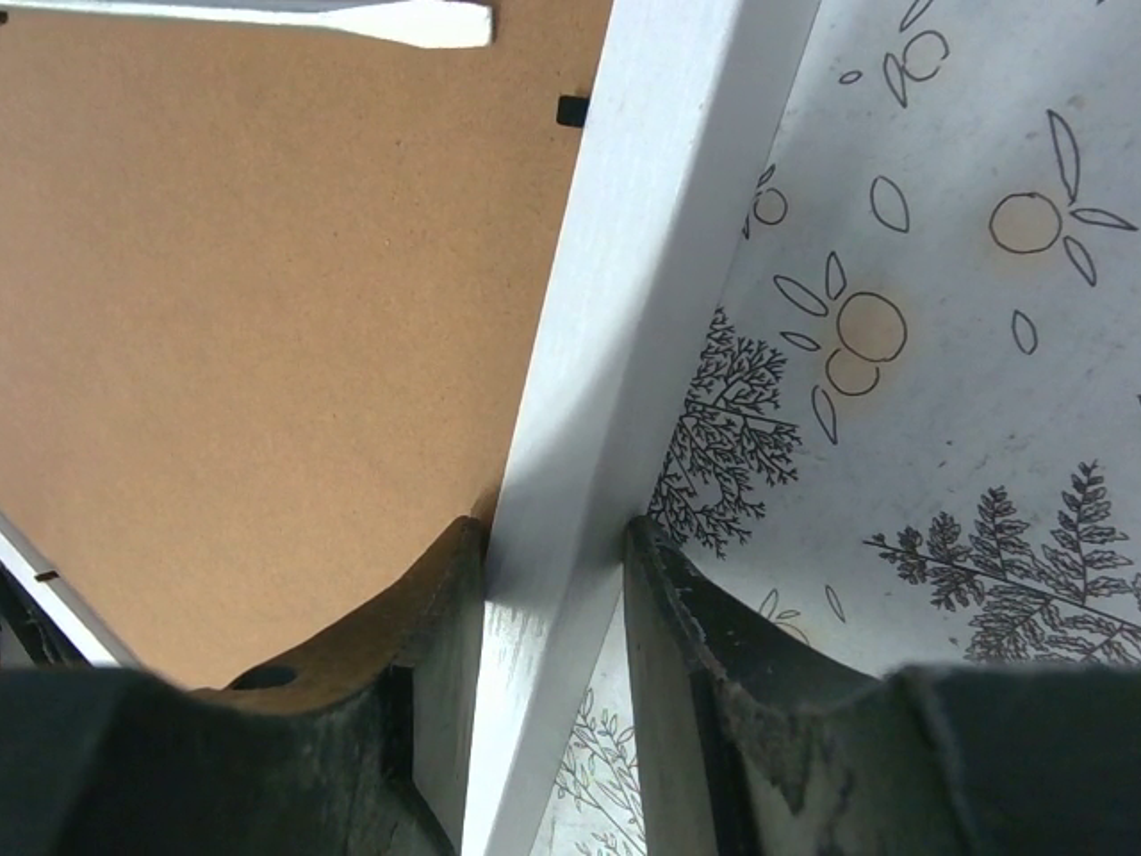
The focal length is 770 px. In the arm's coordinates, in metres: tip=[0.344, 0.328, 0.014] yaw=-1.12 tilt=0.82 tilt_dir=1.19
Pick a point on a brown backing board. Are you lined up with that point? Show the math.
Brown backing board: at (198, 227)
Going straight down, the gripper lands at: (555, 531)
Offset right in the image ≈ -0.118 m
Offset up in the image ≈ 0.055 m
Image right, in the arm's axes = (cos(yaw), sin(yaw)) = (cos(-1.12), sin(-1.12)) = (0.436, -0.900)
Image up, in the arm's axes = (-sin(yaw), cos(yaw)) = (0.900, 0.436)
Move = offset right × image right + offset up × image up = -0.118 × (0.436, -0.900) + 0.055 × (0.900, 0.436) = (-0.002, 0.130) m
New position = tip + move = (0.344, 0.328) + (-0.002, 0.130) = (0.342, 0.458) m
Distance to move = √((-0.002)² + 0.130²) = 0.130 m
Lined up (within 0.02 m)? 0.130 ≥ 0.02, so no
